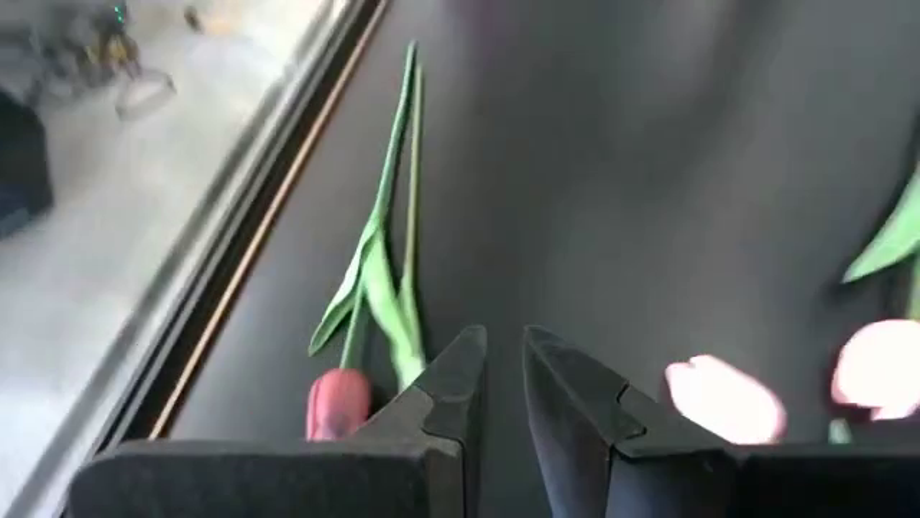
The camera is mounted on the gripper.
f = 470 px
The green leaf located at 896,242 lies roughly 261 millimetres from the fingertips.
